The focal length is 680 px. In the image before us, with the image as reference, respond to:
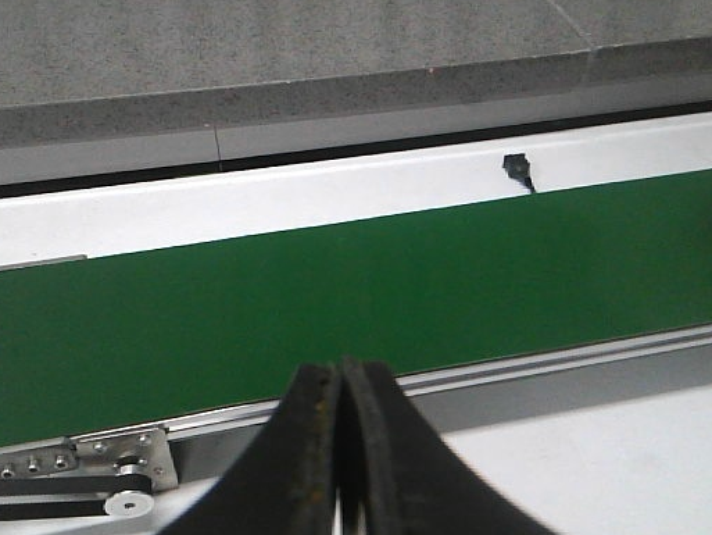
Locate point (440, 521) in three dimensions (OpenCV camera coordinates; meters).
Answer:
(0.009, 0.026, 0.070)

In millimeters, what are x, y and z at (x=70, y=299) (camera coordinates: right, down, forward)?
(-195, 22, 461)

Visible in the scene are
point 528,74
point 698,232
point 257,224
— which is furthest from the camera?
point 528,74

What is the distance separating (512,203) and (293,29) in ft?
1.038

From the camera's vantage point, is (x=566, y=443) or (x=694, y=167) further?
(x=694, y=167)

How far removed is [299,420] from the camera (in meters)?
0.097

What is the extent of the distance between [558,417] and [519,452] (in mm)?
41

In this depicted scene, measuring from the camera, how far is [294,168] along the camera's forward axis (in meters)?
0.683

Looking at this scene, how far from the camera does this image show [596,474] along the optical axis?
0.445 m

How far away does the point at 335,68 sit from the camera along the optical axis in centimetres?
63.3

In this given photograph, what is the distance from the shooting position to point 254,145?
67.0 cm

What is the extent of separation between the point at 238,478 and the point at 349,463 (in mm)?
33

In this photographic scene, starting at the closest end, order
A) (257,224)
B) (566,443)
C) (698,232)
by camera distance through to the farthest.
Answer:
(566,443)
(698,232)
(257,224)

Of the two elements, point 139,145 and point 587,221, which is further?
point 139,145

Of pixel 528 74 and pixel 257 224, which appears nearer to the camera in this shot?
pixel 257 224

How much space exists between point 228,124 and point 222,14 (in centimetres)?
15.6

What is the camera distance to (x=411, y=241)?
0.501 m

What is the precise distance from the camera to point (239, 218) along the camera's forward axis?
626mm

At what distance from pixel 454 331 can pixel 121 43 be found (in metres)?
0.459

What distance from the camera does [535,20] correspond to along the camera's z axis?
0.706m

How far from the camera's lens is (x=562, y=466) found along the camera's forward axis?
0.449 meters

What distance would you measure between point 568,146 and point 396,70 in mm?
206

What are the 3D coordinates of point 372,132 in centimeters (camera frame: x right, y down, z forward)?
(1.7, -13.6, 68.5)
